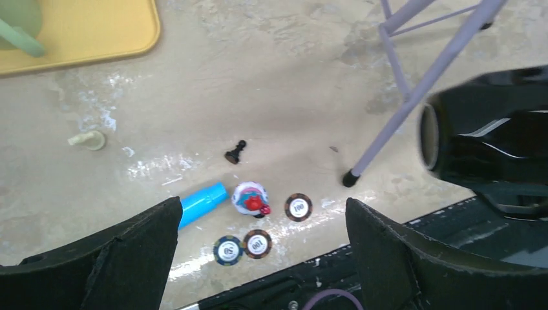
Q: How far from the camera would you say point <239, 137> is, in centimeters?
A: 37.7 cm.
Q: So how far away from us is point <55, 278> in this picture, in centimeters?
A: 6.2 cm.
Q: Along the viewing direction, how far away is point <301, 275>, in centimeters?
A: 38.9 cm.
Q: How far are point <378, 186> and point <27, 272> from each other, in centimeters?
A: 41.7 cm.
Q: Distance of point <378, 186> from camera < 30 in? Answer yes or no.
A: Yes.
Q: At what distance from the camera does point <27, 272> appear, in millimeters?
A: 56 mm.
